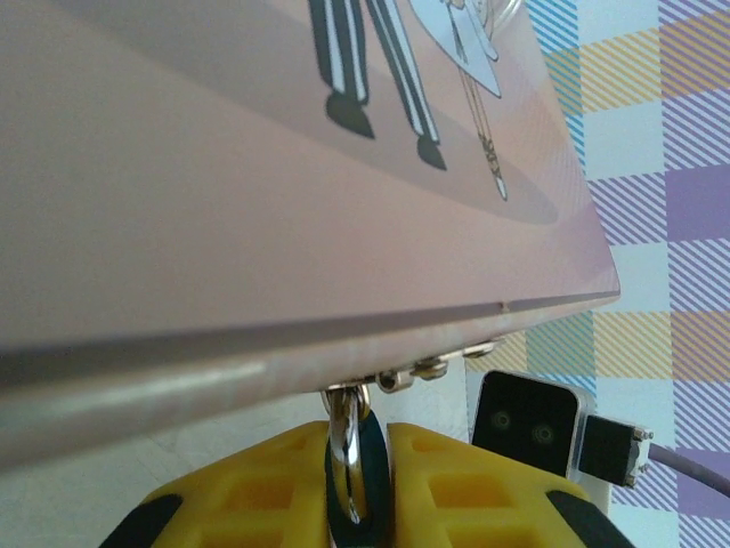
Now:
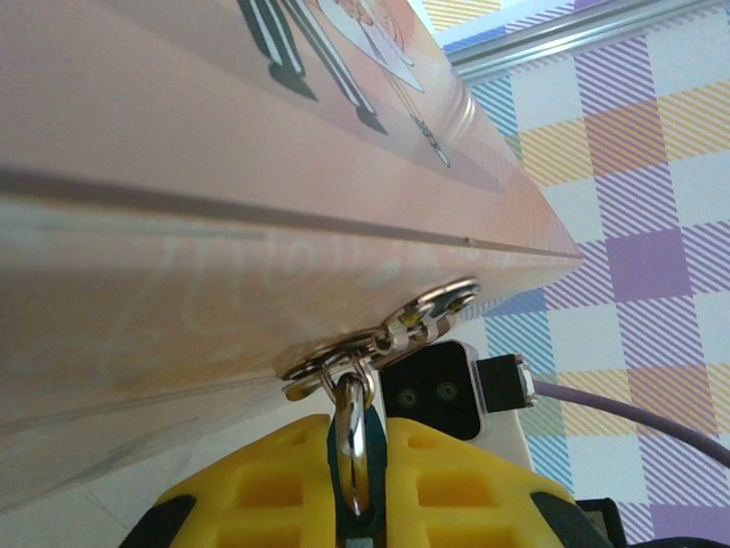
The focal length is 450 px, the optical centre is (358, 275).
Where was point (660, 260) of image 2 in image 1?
[727, 197]
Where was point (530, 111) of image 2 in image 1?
[596, 20]
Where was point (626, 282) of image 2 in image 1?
[683, 220]
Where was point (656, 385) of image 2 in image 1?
[701, 330]
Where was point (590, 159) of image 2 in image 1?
[659, 78]
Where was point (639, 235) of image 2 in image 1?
[706, 168]
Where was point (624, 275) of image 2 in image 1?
[682, 212]
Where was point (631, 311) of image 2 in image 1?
[685, 252]
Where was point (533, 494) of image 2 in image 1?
on the gripper
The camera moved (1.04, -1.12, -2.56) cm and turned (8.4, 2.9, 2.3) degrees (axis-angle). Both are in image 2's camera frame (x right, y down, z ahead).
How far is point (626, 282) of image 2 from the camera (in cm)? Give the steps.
Same point in image 1: (683, 220)
Lens distortion: small
With the camera's turn undone = (683, 220) rotated by (-8.4, -2.9, -2.3) degrees = (646, 275)
Disparity in x = 646 - 626 = 20 px
Pixels from centre = 646 - 358 = 288 px
Depth = (focal length * move right - pixels from centre * move ahead) / disparity = (450 * 1.04 - 288 * (-2.56)) / 20 = (468 - (-737.28)) / 20 = 1205.28 / 20 = 60.3 cm
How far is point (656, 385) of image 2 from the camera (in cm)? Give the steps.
Same point in image 1: (701, 330)
Lens distortion: small
With the camera's turn undone = (701, 330) rotated by (-8.4, -2.9, -2.3) degrees = (678, 382)
Disparity in x = 678 - 656 = 22 px
Pixels from centre = 678 - 358 = 320 px
Depth = (focal length * move right - pixels from centre * move ahead) / disparity = (450 * 1.04 - 320 * (-2.56)) / 22 = (468 - (-819.2)) / 22 = 1287.2 / 22 = 58.5 cm
